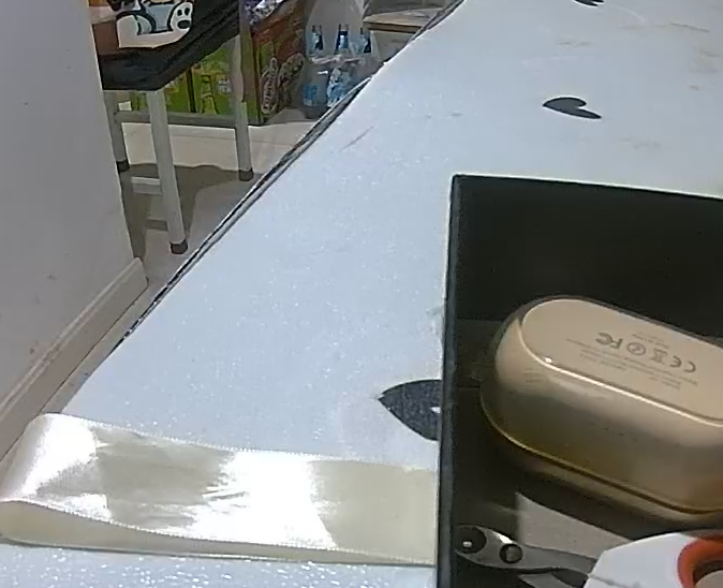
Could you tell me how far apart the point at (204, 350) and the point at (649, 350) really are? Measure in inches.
About 5.3 in.
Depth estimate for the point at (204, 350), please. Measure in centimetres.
Depth: 24.9 cm.
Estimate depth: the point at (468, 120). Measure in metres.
The depth is 0.393 m.
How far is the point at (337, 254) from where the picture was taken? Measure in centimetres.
Approximately 29.3 cm.
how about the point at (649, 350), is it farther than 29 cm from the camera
no
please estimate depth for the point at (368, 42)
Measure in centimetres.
The depth is 221.2 cm.
